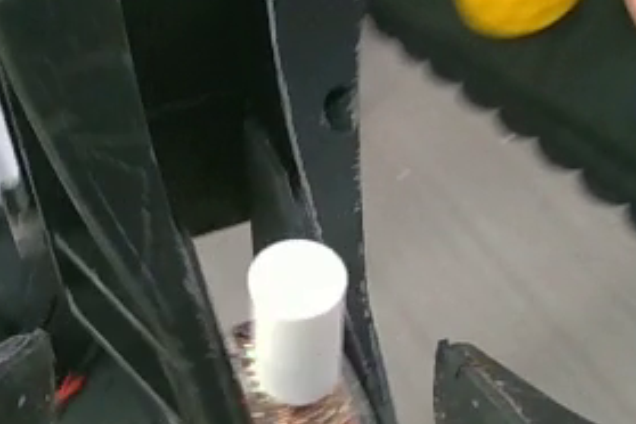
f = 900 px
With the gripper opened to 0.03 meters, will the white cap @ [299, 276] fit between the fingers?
Yes
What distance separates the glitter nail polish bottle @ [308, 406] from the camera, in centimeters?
16.6 centimeters
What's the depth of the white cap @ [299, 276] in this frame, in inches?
5.7 inches
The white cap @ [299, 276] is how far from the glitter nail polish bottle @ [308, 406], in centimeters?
3.3 centimeters
